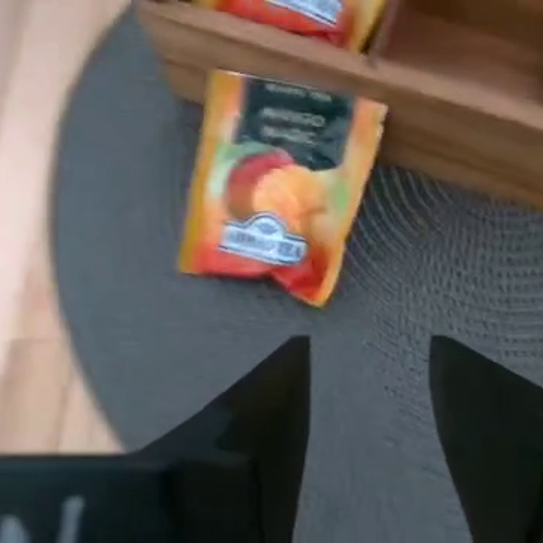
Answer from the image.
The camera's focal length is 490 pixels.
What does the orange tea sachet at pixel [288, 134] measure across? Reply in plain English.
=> Width-wise, the orange tea sachet at pixel [288, 134] comes in at 63 millimeters.
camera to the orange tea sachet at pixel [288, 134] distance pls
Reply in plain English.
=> The image puts the orange tea sachet at pixel [288, 134] at a depth of 178 millimeters.
